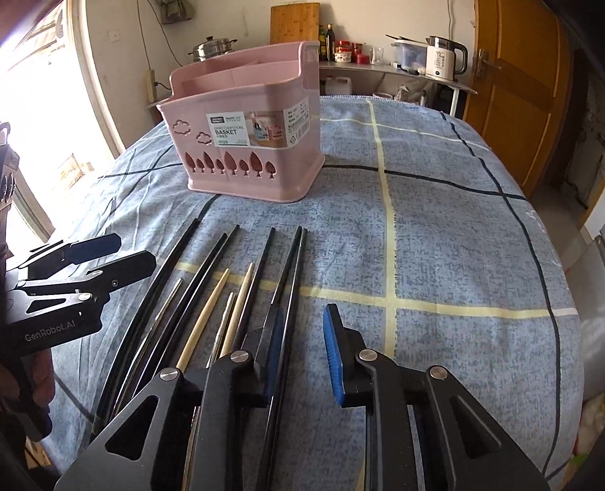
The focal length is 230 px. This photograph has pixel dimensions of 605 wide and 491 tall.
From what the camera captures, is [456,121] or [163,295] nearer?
[163,295]

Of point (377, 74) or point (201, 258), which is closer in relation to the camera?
point (201, 258)

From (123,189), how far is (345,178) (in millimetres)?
318

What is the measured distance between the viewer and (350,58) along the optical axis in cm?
95.2

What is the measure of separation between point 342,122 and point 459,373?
357mm

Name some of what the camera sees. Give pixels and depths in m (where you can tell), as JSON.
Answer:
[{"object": "blue plaid tablecloth", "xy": [434, 234], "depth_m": 0.167}, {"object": "table", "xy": [453, 241], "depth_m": 0.160}, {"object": "wooden door", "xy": [518, 87]}, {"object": "bamboo cutting board", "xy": [295, 22]}, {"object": "white electric kettle", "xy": [444, 56]}]

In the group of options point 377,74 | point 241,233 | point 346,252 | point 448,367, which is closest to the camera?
point 448,367

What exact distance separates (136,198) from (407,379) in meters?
0.329

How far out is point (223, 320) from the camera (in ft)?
0.457

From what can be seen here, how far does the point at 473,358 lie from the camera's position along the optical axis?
10.6 centimetres

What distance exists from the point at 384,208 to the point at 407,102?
4.500 ft

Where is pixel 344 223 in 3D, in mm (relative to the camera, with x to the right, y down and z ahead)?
(35, -24, 183)

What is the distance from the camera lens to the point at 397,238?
0.167 metres

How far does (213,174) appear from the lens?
0.218 m

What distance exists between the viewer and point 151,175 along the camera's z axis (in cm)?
27.6

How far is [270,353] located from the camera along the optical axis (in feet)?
0.270

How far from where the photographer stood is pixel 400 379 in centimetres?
6.3

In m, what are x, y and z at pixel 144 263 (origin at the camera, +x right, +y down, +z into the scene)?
(-0.105, 0.006, 0.131)
